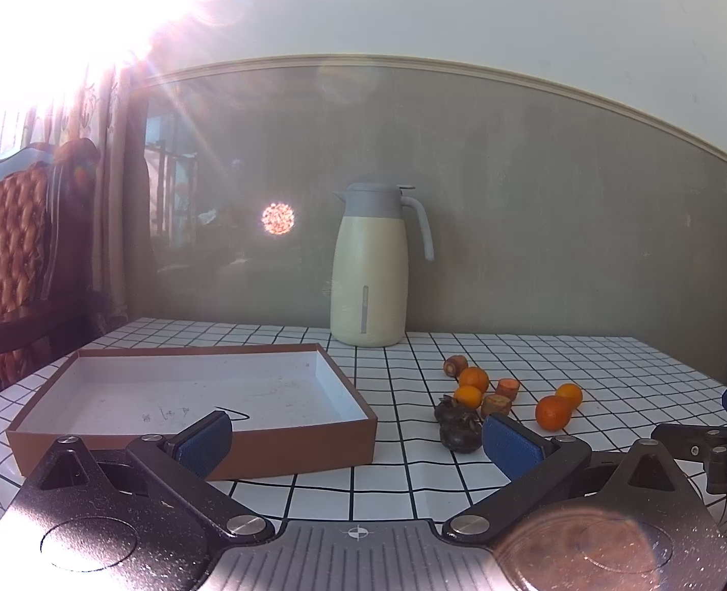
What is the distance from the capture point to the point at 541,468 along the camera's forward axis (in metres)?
0.08

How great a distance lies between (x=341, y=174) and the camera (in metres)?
0.73

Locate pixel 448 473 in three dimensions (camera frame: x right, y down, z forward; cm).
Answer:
(7.4, 15.4, 30.1)

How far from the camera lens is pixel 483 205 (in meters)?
0.74

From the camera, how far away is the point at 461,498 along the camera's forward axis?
10.47 inches

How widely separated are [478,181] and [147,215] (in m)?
0.71

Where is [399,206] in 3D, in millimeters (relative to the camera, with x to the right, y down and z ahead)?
(61, -151, 635)

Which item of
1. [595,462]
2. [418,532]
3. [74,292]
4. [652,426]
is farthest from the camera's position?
[74,292]

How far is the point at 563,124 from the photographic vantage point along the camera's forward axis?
71.1 centimetres

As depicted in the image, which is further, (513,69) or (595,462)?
(513,69)

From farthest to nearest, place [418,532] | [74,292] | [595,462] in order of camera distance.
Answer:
[74,292]
[595,462]
[418,532]

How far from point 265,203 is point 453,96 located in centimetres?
44.7

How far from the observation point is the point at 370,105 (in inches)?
27.98

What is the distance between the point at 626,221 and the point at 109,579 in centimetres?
99.6

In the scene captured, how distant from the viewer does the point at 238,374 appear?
0.46 metres

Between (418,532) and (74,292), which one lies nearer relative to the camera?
(418,532)

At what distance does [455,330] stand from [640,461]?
2.370 feet

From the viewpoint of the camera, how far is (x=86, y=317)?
65.2 centimetres

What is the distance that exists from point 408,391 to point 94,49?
1.01 meters

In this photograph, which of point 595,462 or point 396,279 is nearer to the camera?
point 595,462

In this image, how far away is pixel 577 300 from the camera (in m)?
0.77

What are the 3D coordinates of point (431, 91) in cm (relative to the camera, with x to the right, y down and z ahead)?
(14.1, -42.6, 70.5)

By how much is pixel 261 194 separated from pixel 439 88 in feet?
1.41
